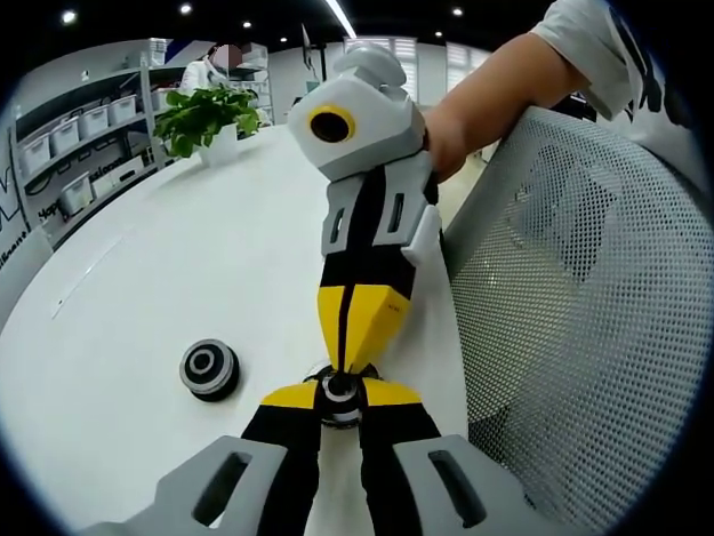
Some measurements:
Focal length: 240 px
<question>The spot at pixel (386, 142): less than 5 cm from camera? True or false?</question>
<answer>false</answer>
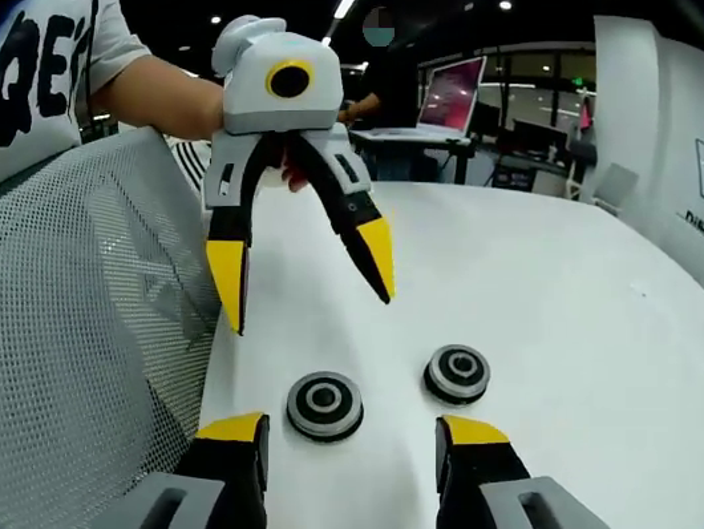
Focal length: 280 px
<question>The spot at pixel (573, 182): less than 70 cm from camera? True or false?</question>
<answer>false</answer>
